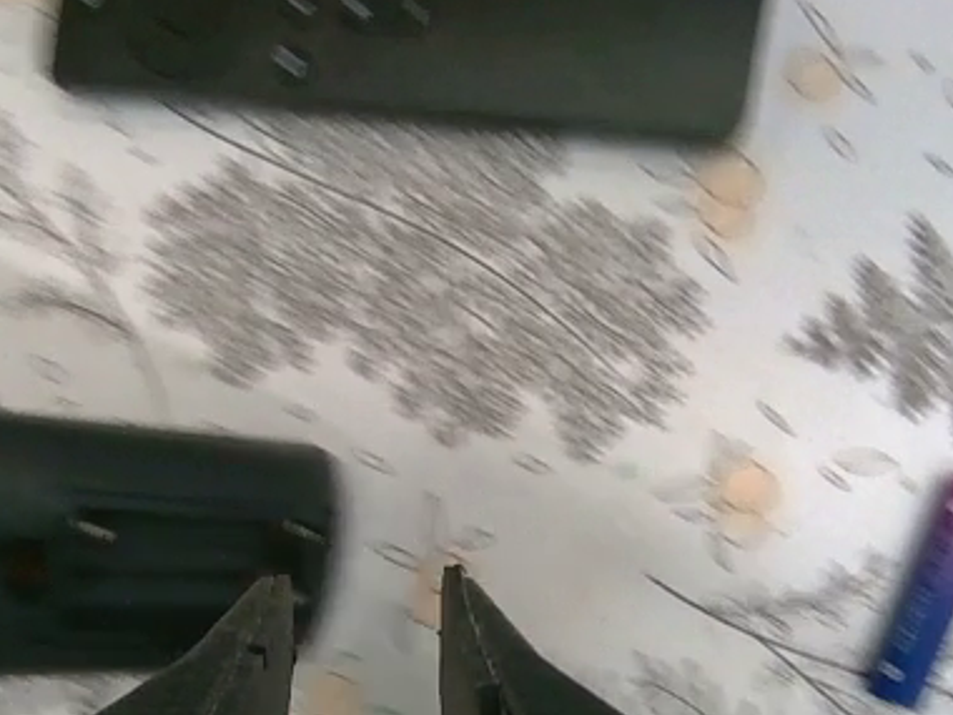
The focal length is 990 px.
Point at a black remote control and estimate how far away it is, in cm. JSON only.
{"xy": [593, 31], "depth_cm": 18.4}
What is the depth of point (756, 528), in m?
0.19
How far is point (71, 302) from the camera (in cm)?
22.7
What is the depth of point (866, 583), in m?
0.18
